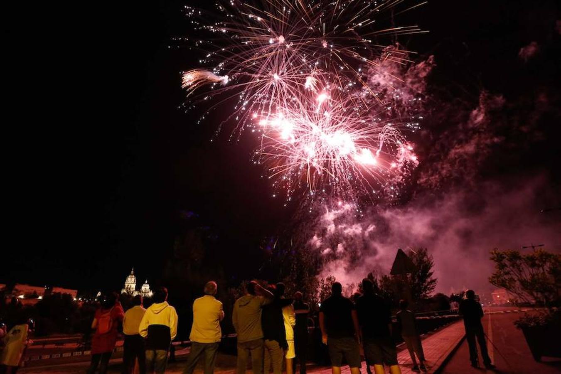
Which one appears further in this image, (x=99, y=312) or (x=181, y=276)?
(x=181, y=276)

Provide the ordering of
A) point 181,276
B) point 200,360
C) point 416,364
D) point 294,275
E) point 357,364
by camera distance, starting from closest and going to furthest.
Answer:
point 357,364, point 416,364, point 200,360, point 181,276, point 294,275

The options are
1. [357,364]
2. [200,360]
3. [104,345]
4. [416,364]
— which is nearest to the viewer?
[357,364]

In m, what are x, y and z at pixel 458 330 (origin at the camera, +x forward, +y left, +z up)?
(16.66, -9.29, -7.51)

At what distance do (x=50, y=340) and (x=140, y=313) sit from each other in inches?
1411

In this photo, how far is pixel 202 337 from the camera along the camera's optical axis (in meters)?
4.91

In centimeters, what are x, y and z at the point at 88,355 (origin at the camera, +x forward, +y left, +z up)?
(1794, 1080, -947)

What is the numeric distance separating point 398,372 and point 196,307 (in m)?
3.24

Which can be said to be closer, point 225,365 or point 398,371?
point 398,371

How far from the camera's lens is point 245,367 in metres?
4.90

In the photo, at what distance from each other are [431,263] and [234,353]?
104 feet

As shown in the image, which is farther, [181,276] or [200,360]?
[181,276]

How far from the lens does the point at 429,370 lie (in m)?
6.61

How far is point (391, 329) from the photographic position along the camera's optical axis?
5090 mm

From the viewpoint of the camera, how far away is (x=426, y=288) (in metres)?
36.3

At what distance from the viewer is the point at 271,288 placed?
18.9 feet

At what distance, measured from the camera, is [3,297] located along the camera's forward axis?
1462 inches

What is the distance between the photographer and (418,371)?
6.46 metres

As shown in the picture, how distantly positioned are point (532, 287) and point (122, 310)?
1134 cm

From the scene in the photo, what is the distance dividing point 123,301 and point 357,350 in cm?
5819

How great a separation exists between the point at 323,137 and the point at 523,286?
925 cm

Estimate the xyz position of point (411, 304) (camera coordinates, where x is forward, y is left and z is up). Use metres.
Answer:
(7.70, -3.16, -2.85)

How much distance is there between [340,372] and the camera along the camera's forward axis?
471 cm
